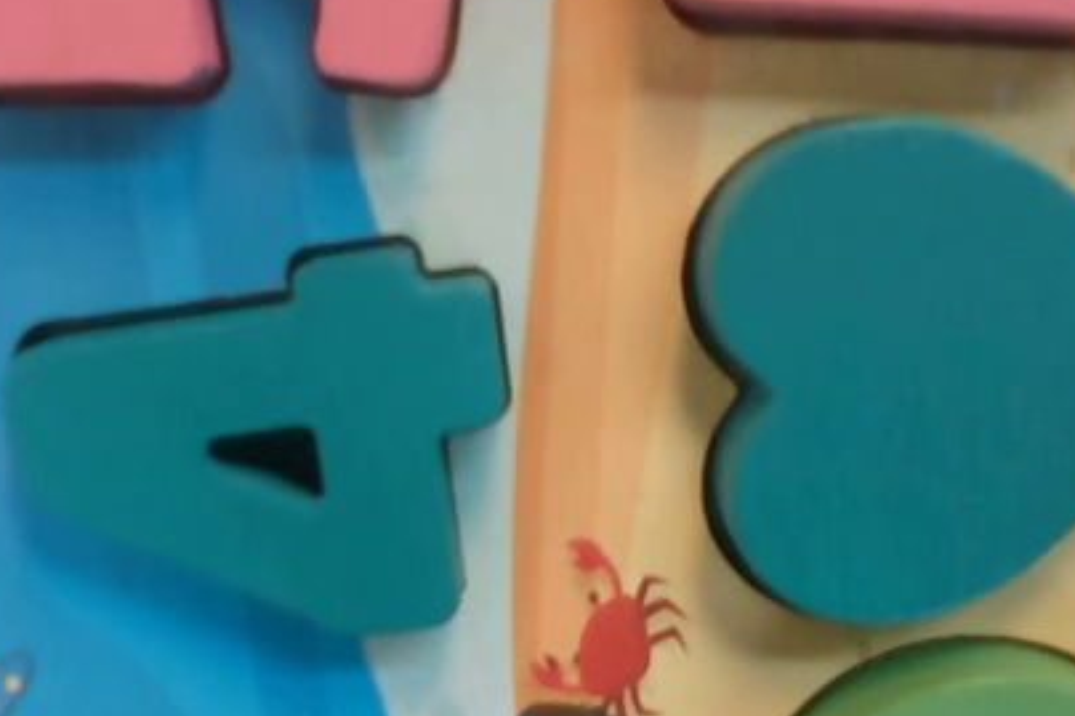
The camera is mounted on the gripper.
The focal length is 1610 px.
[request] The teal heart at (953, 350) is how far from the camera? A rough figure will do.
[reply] Around 12 centimeters.
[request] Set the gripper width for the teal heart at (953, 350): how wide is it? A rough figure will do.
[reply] roughly 3 centimeters
